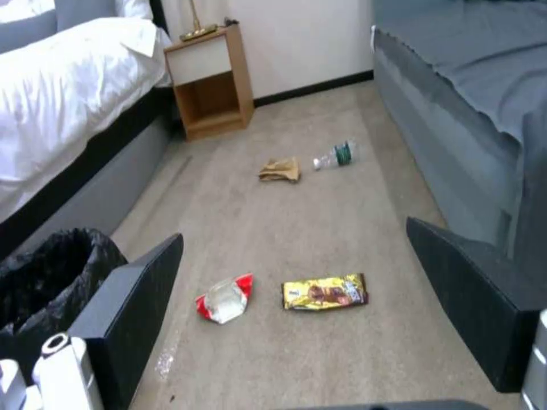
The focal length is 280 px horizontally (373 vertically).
Operator: What's the real length of the red-and-white wrapper at (225, 298), longest dimension?
Robot: 14.4 cm
Operator: Estimate the real-world distance between the trash bin at (46, 279) and the red-and-white wrapper at (225, 298).
Robot: 39.7 cm
Operator: Tell me how long the gold-brown snack wrapper at (325, 292) is, end to end.
Robot: 20.0 cm
